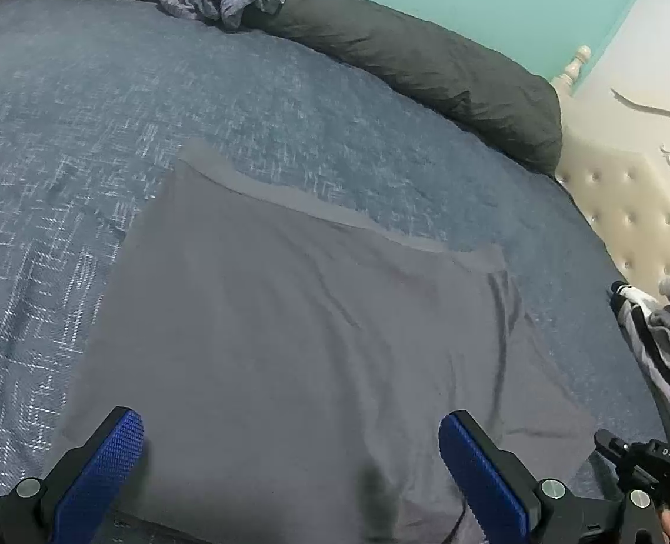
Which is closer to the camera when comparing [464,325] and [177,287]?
[177,287]

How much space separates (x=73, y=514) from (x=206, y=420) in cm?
8.8

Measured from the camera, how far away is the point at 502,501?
0.226 feet

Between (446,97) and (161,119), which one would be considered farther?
(446,97)

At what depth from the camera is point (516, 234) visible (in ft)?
1.76

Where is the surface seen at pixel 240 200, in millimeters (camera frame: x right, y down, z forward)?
(-64, -50, 242)

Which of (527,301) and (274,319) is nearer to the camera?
(274,319)

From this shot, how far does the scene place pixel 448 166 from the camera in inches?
22.76

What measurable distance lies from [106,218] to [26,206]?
0.167 ft

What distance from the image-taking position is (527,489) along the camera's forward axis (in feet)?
0.22

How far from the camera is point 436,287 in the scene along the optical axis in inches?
11.58

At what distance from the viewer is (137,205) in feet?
0.63

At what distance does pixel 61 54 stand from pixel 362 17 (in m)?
0.67

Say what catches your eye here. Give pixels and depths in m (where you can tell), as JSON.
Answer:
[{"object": "dark olive rolled duvet", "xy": [406, 55], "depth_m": 0.760}, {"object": "cream tufted headboard", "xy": [642, 195]}]

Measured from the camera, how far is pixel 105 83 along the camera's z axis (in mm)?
268

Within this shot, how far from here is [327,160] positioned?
0.35 m

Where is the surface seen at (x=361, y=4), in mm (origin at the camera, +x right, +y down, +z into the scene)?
(88, -663, 721)

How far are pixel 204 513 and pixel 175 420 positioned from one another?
1.62 inches
